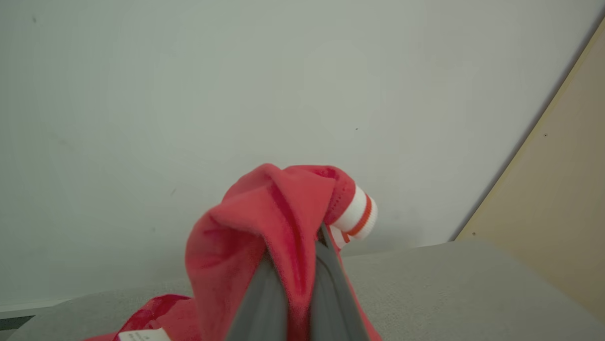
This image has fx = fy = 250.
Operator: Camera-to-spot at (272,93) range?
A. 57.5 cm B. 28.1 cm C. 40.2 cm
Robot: C
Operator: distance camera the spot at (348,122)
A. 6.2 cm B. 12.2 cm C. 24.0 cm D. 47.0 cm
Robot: D
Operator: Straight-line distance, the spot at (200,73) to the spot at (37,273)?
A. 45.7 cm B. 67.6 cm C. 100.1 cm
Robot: A
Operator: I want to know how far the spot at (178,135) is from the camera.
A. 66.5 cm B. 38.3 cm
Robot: B
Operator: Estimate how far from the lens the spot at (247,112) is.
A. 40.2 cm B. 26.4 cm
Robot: A
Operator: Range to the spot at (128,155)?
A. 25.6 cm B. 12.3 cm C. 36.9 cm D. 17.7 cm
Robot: C
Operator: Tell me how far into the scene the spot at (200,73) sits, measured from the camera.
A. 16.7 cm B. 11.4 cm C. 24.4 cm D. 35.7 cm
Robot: D
